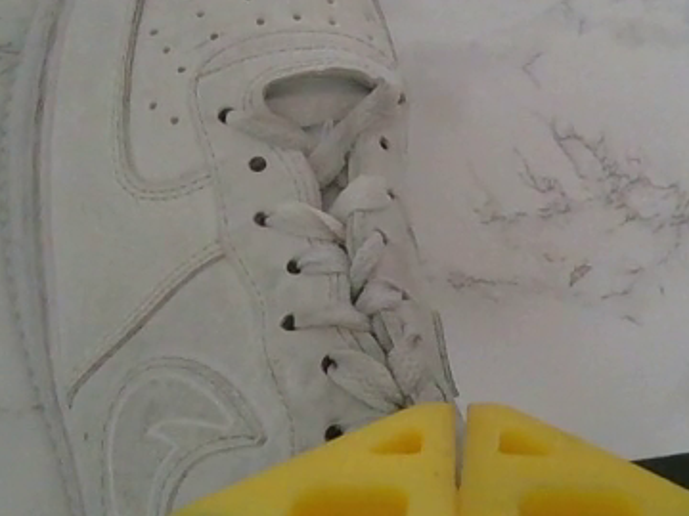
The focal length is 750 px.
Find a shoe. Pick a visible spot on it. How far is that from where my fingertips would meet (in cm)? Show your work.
Where the fingertips would meet: pixel (460, 448), depth ≈ 9.5 cm
Shoe: pixel (222, 314), depth ≈ 15.7 cm
Forward = object depth - fingertip depth = 15.7 - 9.5 = 6.2 cm
Right of the fingertips ≈ -4.9 cm
Down from the fingertips ≈ -0.9 cm
Distance = sqrt(forward^2 + right^2 + down^2) = sqrt(6.2^2 + (-4.9)^2 + (-0.9)^2) = 8.0 cm
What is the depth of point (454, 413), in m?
0.088
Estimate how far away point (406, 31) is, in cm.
28.0
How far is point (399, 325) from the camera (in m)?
0.149
